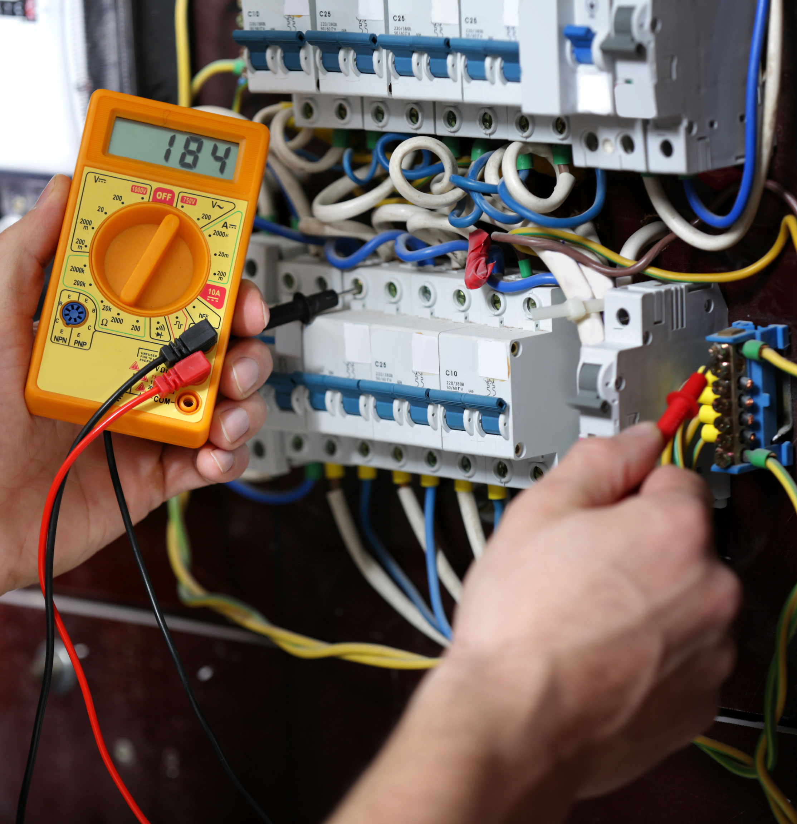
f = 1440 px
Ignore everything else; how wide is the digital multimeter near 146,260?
6.9 cm

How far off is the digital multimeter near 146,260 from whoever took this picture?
54.5 cm

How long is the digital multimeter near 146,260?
12.4 cm

